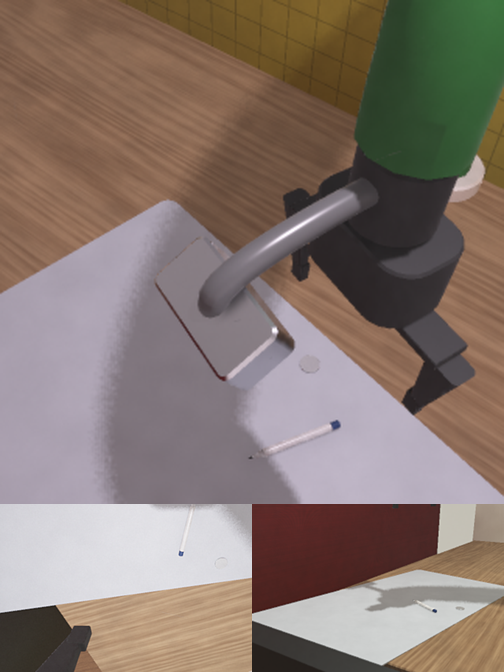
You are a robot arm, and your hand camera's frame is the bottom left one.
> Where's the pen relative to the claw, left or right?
right
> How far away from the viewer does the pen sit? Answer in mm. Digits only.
329
